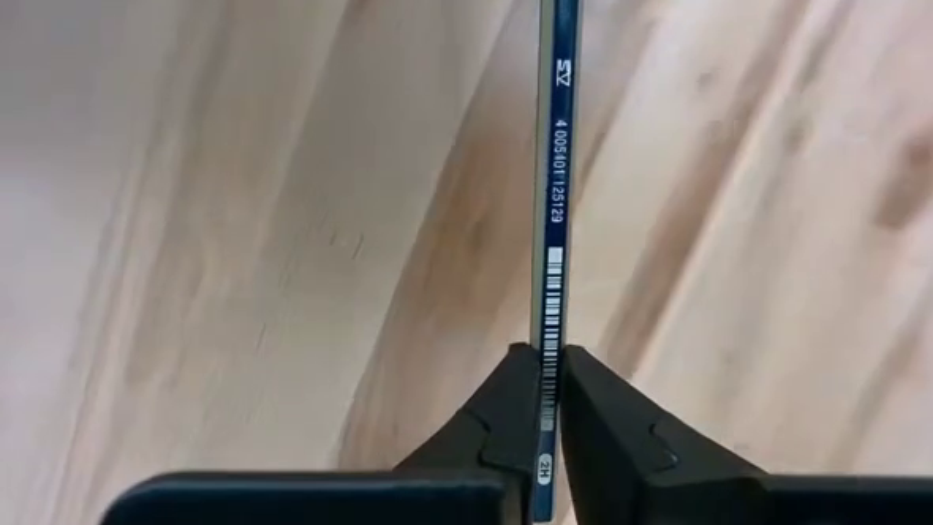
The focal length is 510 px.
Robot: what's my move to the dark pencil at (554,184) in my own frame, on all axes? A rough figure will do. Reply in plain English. Roughly 2 mm to the left, 40 mm up and 2 mm forward.
